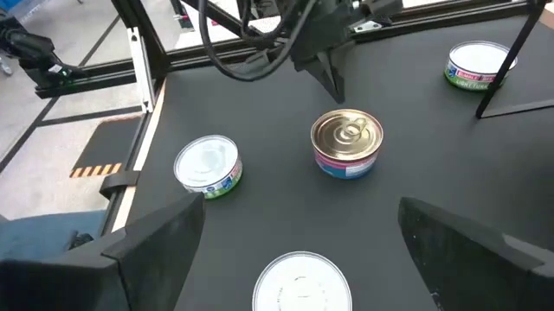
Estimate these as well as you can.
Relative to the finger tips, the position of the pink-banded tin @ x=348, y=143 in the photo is higher.
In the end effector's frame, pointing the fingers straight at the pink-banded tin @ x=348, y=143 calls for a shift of 7.2 centimetres to the right and 4.6 centimetres down.
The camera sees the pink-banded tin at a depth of 33.2 centimetres.
